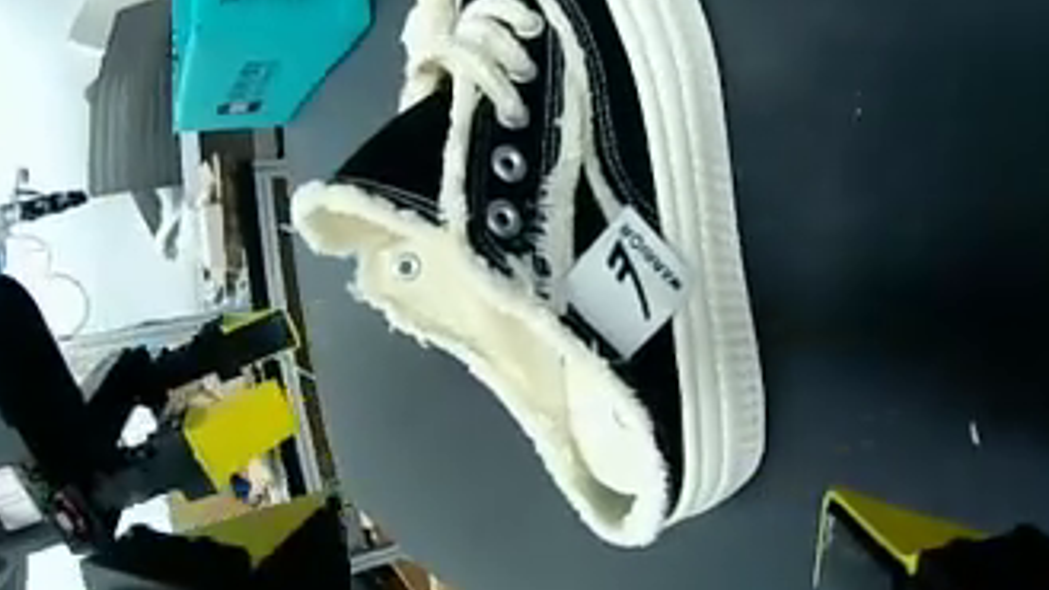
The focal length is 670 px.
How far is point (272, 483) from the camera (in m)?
1.416
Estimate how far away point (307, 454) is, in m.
1.353
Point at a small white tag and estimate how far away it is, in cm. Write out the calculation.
Pixel: (626, 279)
Edge pixels: (586, 325), (667, 244)
Apparent size = √((667 − 586)² + (325 − 244)²) = 115 px
Real size ≈ 3.7 cm
Distance from the camera = focal length × real size ÷ apparent size = 670 × 3.7 ÷ 115 = 21.6 cm
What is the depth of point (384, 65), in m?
0.486
